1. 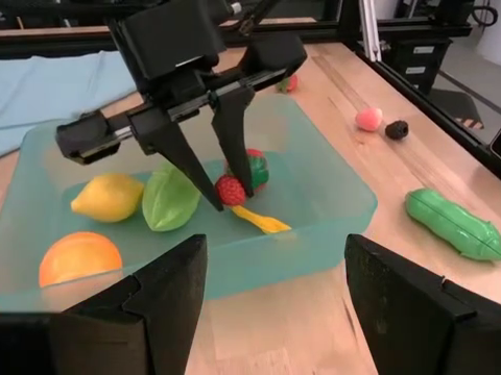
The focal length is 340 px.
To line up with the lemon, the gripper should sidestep left.
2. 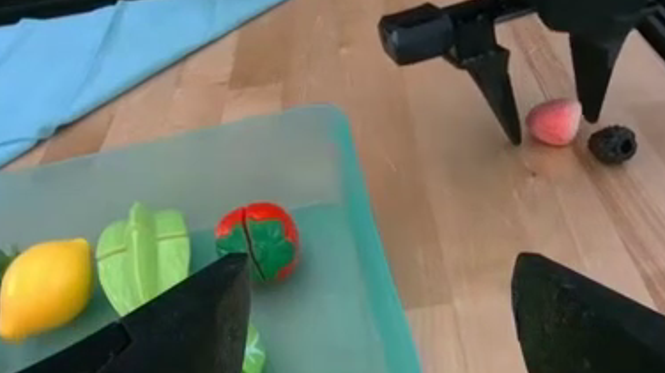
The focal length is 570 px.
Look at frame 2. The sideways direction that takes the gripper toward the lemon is left.
